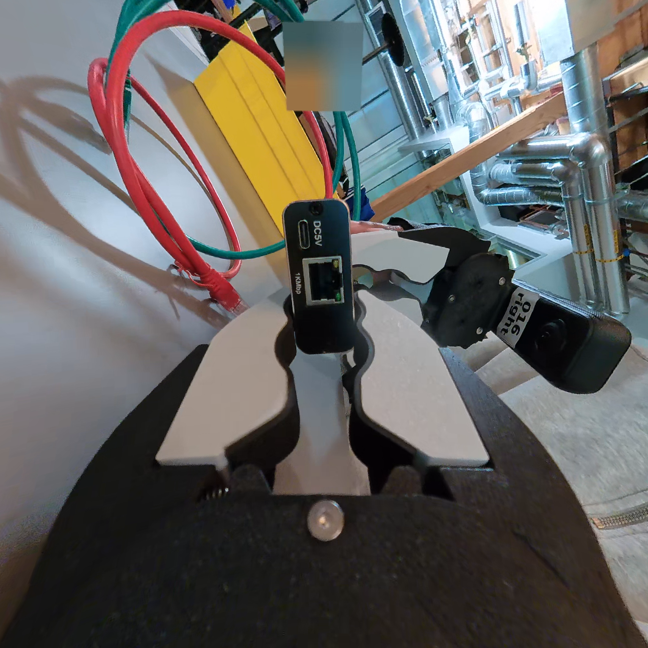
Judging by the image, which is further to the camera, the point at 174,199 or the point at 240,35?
the point at 174,199

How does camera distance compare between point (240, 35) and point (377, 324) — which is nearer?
point (377, 324)

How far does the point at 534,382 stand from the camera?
348 mm

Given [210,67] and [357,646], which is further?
[210,67]

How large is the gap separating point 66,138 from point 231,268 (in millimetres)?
117

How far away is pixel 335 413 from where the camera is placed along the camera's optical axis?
0.313m

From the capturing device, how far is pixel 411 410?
73 mm

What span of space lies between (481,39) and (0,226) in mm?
5458

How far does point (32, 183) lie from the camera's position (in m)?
0.121

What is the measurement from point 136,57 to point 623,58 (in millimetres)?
3824

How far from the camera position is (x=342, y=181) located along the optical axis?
1683 millimetres

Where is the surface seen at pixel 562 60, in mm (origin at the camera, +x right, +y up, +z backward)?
(1670, 1843, -2003)

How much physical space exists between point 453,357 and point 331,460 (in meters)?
0.193

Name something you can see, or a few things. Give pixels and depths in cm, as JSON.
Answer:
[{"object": "small dark switch", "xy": [318, 275], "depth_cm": 10.4}, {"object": "yellow box", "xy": [258, 118], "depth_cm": 40.8}]

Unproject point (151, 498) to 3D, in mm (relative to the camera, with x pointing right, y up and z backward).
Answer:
(-32, -32, -59)

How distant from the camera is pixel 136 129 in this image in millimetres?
217

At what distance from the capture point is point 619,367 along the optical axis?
314 mm

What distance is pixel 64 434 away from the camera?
0.307 feet
